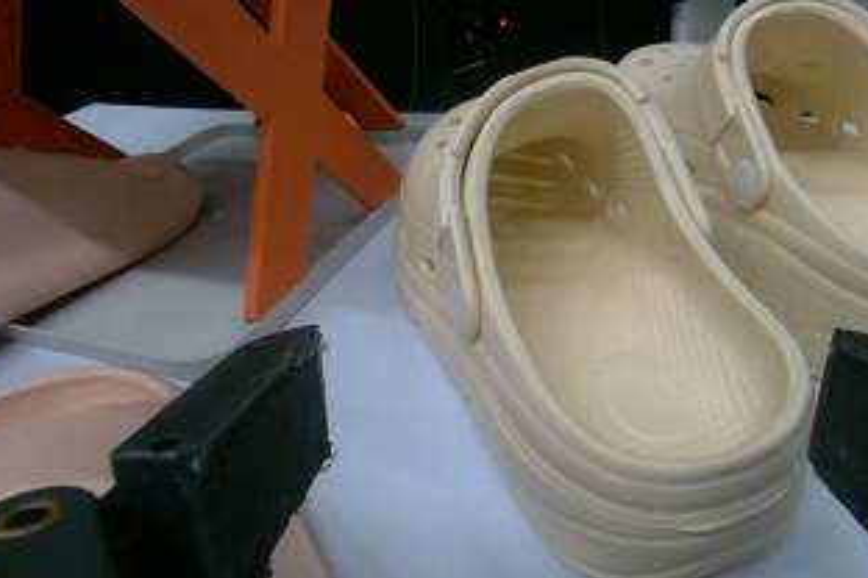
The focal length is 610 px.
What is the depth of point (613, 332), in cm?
21.1
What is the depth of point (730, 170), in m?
0.241
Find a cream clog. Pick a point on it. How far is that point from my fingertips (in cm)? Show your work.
Where the fingertips would meet: pixel (555, 368), depth ≈ 11.2 cm
Cream clog: pixel (624, 365), depth ≈ 19.8 cm
Forward = object depth − fingertip depth = 19.8 − 11.2 = 8.6 cm
Right of the fingertips ≈ 2.9 cm
Down from the fingertips ≈ 0.4 cm
Distance = √(forward² + right² + down²) = √(8.6² + 2.9² + 0.4²) = 9.1 cm
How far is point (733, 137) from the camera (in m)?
0.237
